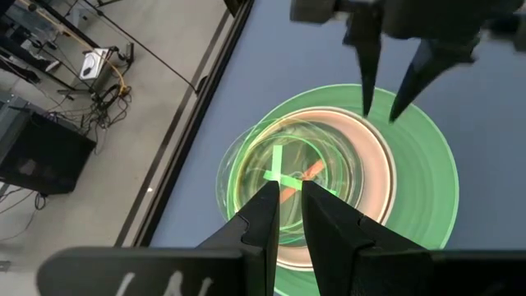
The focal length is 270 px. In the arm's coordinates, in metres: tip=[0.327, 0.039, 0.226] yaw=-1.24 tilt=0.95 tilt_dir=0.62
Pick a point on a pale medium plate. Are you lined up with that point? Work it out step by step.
Pale medium plate: pixel (377, 178)
Going straight down, the gripper lands at: (355, 268)
Offset right in the image ≈ 0.041 m
Offset up in the image ≈ 0.078 m
Image right, in the arm's axes = (cos(yaw), sin(yaw)) = (cos(-1.24), sin(-1.24)) = (0.325, -0.946)
Image up, in the arm's axes = (-sin(yaw), cos(yaw)) = (0.946, 0.325)
Move = offset right * image right + offset up * image up = 0.041 * (0.325, -0.946) + 0.078 * (0.946, 0.325) = (0.087, -0.013) m
Target = tip + move = (0.327, 0.039) + (0.087, -0.013) = (0.414, 0.026) m
Distance to move = sqrt(0.087^2 + (-0.013)^2) = 0.088 m
Lined up (within 0.02 m)? 0.088 >= 0.02, so no
